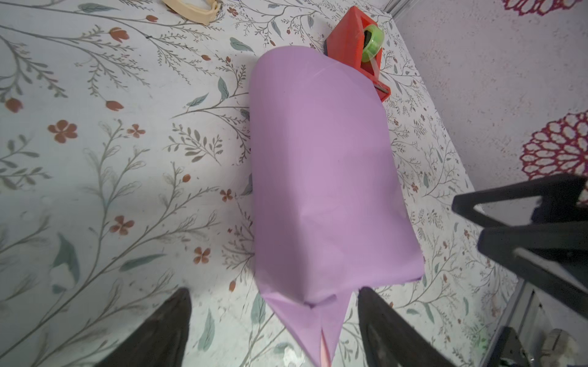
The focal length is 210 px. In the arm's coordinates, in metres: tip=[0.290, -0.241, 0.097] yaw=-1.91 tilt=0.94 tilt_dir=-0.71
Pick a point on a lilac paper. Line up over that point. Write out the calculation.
Lilac paper: at (335, 241)
Spot straight below the gripper: (223, 287)
Offset right in the image ~ 0.057 m
Offset up in the image ~ 0.029 m
Image right, in the arm's axes = (cos(yaw), sin(yaw)) = (cos(-1.91), sin(-1.91)) = (-0.333, -0.943)
Image up, in the arm's axes = (-sin(yaw), cos(yaw)) = (0.943, -0.333)
Move = offset right * image right + offset up * image up = 0.057 * (-0.333, -0.943) + 0.029 * (0.943, -0.333) = (0.008, -0.063) m
Target = tip + move = (0.290, -0.241) + (0.008, -0.063) = (0.298, -0.304) m
Length of the move = sqrt(0.008**2 + (-0.063)**2) = 0.064 m
Lined up before the move (within 0.02 m)? 0.064 >= 0.02, so no
